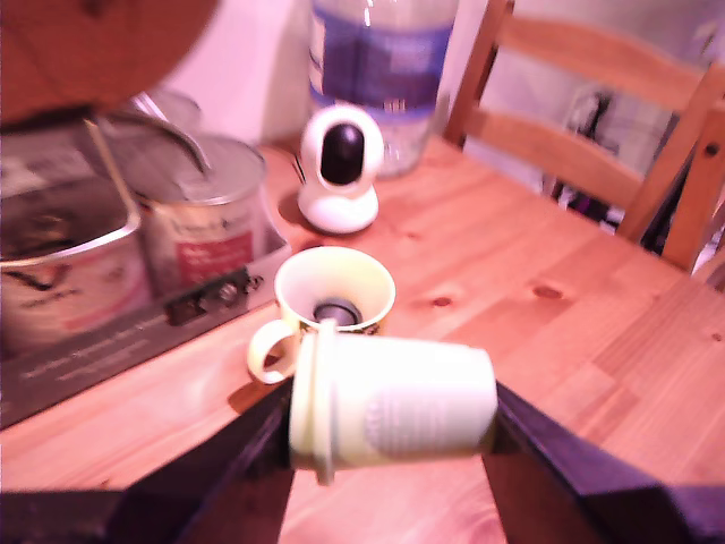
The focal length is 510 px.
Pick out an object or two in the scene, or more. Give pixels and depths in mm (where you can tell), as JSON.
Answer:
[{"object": "capsule", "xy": [337, 313]}, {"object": "pine table", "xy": [510, 283], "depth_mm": 495}, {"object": "wooden chair", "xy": [560, 154], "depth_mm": 649}]

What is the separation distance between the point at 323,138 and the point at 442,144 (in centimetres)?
31.2

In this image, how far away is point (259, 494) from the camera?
0.329 ft

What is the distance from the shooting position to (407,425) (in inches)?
4.14

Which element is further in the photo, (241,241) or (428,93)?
(428,93)

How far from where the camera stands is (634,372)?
1.400ft

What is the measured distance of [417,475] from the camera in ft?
1.102

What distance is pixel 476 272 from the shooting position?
0.502m

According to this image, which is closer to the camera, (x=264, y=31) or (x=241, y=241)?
(x=241, y=241)

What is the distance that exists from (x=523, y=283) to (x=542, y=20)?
334mm

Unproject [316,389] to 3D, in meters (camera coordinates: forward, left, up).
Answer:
(0.102, 0.009, -0.023)

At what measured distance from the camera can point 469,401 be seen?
10.9 centimetres

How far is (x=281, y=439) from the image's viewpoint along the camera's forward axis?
11.0cm

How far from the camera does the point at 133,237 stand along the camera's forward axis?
1.006ft

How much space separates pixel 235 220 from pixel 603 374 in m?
0.314

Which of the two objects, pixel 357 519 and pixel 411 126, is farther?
pixel 411 126

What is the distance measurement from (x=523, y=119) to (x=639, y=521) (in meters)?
0.678

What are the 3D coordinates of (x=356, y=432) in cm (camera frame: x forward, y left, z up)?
(10.3, 0.1, -3.2)
